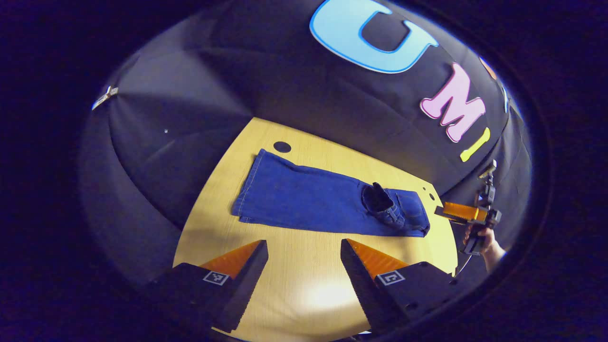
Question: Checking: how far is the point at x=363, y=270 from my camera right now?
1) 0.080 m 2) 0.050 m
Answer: 1)

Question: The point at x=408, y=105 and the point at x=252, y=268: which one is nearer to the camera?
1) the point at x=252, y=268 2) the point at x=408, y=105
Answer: 1)

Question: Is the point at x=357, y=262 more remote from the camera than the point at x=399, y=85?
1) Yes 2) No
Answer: 2)

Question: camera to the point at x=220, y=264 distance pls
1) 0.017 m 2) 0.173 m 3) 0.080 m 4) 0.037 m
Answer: 3)

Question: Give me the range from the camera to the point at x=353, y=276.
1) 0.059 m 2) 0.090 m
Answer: 2)

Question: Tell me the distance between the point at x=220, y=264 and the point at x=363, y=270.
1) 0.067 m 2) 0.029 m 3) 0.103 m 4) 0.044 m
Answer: 3)

